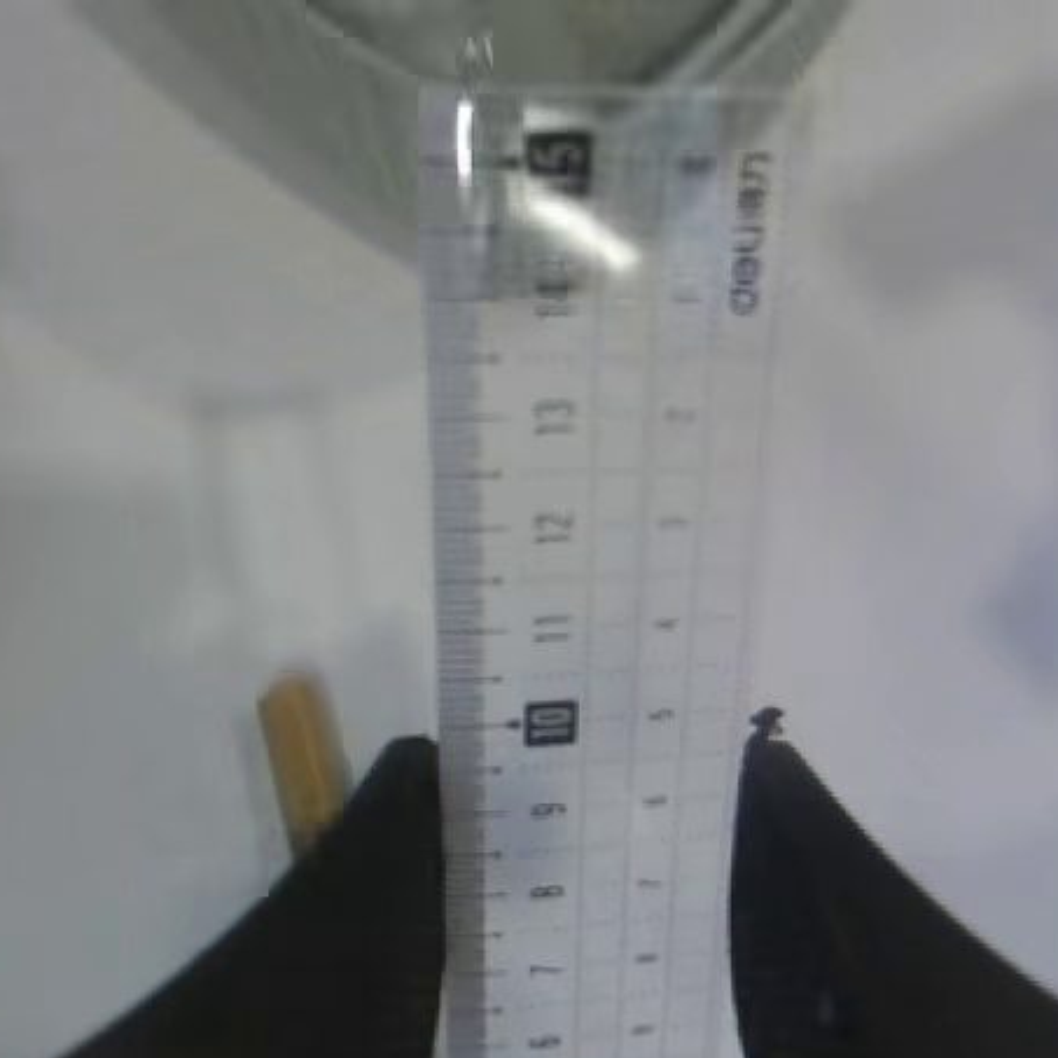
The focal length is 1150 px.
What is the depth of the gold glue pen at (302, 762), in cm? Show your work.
Physical size ~ 1.7 cm
Edge pixels: (272, 770), (343, 753)
Size in pixels = sqrt((343 - 272)**2 + (770 - 753)**2) = 73 px
Distance from the camera = focal length * physical size / size in pixels = 1150 * 1.7 / 73 = 26.8 cm
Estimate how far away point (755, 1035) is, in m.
0.102
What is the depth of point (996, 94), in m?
0.331
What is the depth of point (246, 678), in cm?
27.9
